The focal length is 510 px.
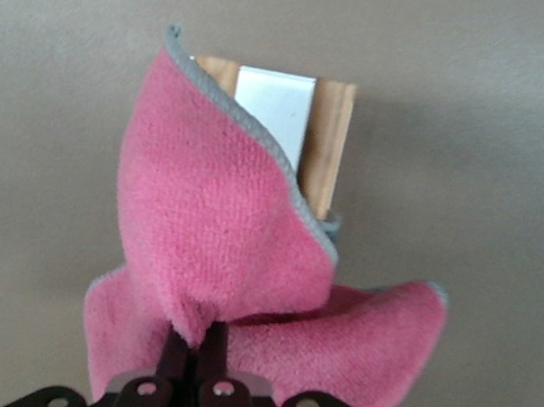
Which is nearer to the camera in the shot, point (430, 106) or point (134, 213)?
point (134, 213)

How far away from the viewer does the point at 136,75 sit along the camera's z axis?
0.269 m

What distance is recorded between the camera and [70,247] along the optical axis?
291 millimetres

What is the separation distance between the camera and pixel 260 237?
15.7cm

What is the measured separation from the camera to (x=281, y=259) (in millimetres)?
173

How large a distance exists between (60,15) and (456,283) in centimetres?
27.1

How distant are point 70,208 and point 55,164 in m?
0.027

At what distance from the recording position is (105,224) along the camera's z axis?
0.289 metres

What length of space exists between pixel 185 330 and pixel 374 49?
19.0cm

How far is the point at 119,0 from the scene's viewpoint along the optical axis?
0.258 m

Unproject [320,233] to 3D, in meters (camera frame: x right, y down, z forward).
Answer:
(0.016, 0.010, 0.179)

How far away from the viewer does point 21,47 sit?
260 millimetres

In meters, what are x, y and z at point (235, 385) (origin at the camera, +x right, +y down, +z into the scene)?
(-0.009, 0.043, 0.123)

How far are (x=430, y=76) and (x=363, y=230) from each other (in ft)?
0.306

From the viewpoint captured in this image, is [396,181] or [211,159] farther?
[396,181]

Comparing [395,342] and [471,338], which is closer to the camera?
[395,342]

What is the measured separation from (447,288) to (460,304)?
0.013 meters

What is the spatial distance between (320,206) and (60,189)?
16.8 centimetres

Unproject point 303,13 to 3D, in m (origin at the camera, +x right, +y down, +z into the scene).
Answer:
(0.016, -0.101, 0.266)

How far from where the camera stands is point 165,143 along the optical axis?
0.485 ft

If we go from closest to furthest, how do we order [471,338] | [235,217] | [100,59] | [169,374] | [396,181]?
[169,374] → [235,217] → [100,59] → [396,181] → [471,338]

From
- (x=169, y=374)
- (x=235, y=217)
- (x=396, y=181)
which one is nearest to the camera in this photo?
(x=169, y=374)

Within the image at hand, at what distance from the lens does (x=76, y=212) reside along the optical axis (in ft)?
0.939
